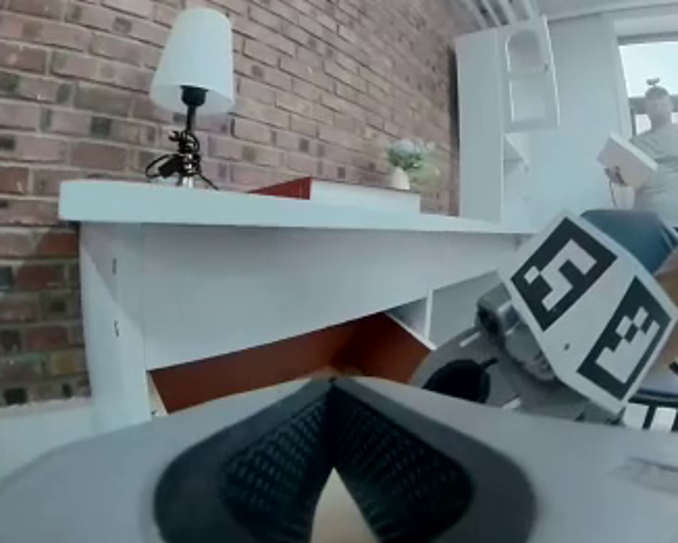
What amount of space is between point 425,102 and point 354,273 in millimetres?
1513

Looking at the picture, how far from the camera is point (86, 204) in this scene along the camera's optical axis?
8.0cm

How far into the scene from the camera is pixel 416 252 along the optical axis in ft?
1.11

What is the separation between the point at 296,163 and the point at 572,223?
0.83m

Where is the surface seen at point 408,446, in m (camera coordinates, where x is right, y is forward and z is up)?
(0.019, 0.082, -0.048)

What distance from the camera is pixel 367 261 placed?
0.905 ft

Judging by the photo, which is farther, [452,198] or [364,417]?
[452,198]

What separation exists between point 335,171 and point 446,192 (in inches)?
36.87

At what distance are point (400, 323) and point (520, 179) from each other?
2191mm

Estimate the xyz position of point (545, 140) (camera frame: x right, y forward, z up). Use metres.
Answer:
(1.803, 2.316, 1.075)

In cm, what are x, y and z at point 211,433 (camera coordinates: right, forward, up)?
(-3.5, 8.0, -4.6)

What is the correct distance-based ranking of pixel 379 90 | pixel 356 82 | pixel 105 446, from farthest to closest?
pixel 379 90 → pixel 356 82 → pixel 105 446

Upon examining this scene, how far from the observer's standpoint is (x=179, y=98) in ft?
1.63

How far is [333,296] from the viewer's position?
0.25 metres

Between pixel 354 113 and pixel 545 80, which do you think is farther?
pixel 545 80

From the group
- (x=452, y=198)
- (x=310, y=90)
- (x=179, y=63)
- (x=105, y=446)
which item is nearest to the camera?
(x=105, y=446)

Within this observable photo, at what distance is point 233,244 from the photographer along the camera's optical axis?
17.8 centimetres

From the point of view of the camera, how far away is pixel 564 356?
5.13 inches

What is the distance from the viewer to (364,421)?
0.10 meters

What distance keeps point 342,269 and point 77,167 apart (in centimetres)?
58.9

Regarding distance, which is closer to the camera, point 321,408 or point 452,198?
point 321,408

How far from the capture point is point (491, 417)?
85 mm

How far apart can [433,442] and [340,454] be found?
0.05 m
